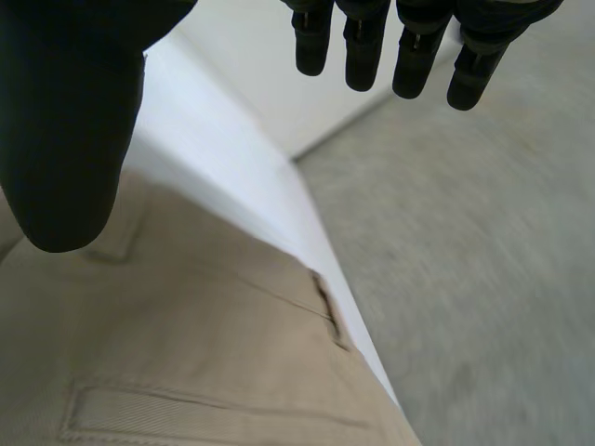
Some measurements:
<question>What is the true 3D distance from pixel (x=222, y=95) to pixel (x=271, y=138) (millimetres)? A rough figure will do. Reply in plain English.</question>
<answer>roughly 191 mm</answer>
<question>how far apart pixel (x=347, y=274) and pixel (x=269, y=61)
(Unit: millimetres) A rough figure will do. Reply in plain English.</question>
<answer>About 458 mm, straight-line.</answer>
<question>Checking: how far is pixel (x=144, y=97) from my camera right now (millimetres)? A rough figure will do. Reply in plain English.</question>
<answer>The camera is 394 mm from pixel (x=144, y=97).</answer>
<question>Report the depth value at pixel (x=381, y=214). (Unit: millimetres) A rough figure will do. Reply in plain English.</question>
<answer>About 741 mm.</answer>
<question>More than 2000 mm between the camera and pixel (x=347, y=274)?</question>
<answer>No</answer>
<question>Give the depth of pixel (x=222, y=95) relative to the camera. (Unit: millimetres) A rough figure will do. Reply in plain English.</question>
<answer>Close to 677 mm.</answer>
